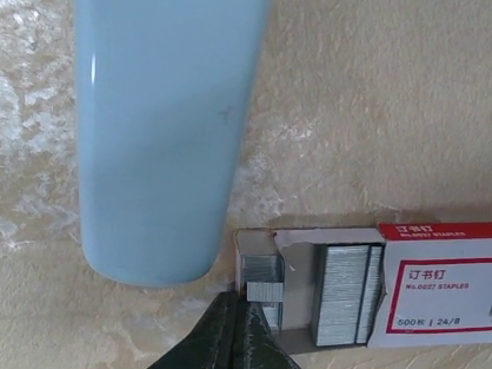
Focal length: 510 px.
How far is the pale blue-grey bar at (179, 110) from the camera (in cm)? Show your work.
Actual size ~ 2.7 cm
Edges: (78, 110), (247, 110)
Size in the image = 247 - 78 = 169 px
Depth = focal length * actual size / size in the image = 510 * 2.7 / 169 = 8.1 cm
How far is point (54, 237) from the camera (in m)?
0.136
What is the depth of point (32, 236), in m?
0.135
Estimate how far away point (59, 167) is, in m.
0.127
